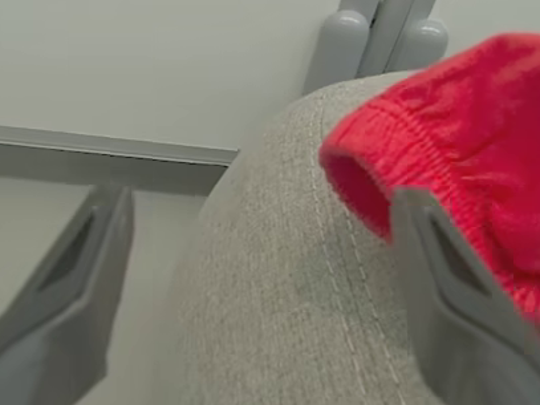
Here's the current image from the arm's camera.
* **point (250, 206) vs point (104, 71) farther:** point (104, 71)
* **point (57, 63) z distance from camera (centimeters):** 50.2
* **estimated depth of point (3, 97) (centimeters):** 51.6
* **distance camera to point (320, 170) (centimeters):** 21.2
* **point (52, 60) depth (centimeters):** 49.9
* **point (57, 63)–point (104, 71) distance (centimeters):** 3.7
